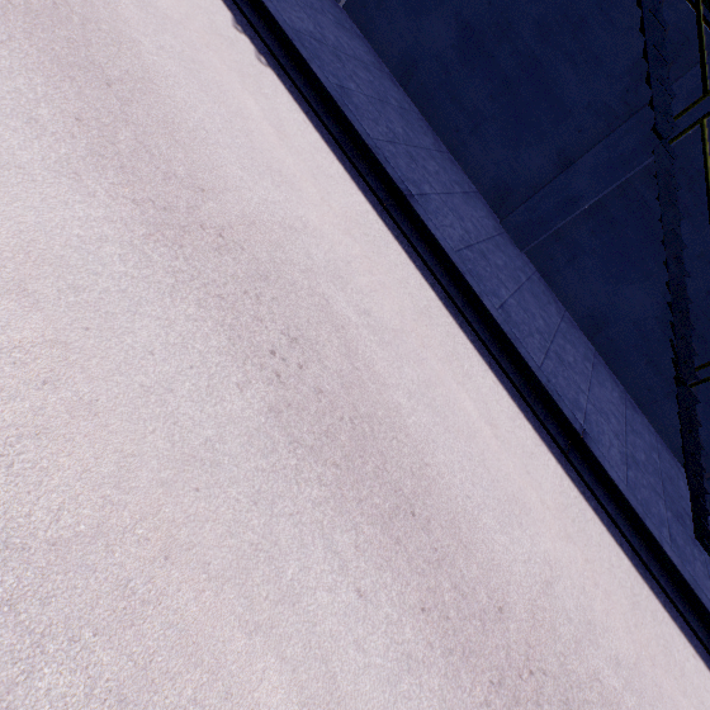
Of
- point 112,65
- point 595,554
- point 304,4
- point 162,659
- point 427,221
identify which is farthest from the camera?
point 304,4

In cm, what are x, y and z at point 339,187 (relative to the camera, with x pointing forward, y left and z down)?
(599, 23, -250)

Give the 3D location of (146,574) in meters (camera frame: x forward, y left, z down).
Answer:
(2.30, 1.14, 1.20)

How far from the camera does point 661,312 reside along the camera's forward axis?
9025 millimetres

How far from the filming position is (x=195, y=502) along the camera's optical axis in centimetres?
264

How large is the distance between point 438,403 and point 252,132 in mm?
4161

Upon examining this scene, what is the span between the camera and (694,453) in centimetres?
731

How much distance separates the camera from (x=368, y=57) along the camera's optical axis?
9683mm

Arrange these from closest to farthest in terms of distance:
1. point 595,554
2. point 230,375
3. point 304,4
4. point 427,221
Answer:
point 230,375 → point 595,554 → point 427,221 → point 304,4

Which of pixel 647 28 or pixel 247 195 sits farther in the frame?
pixel 647 28

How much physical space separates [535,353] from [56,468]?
22.6 ft

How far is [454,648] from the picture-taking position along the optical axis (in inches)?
131

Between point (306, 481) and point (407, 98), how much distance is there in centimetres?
1049

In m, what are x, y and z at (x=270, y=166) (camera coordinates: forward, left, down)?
(5.07, 1.05, -2.36)

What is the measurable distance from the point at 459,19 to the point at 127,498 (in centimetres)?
1159

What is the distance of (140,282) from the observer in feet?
10.3

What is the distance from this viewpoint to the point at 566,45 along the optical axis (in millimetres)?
8308

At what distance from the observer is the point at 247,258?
13.2ft

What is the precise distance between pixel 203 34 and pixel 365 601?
711 centimetres

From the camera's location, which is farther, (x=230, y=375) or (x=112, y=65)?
(x=112, y=65)

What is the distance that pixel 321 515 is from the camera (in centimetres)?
315

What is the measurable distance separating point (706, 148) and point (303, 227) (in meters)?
6.25

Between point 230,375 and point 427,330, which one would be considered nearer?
point 230,375
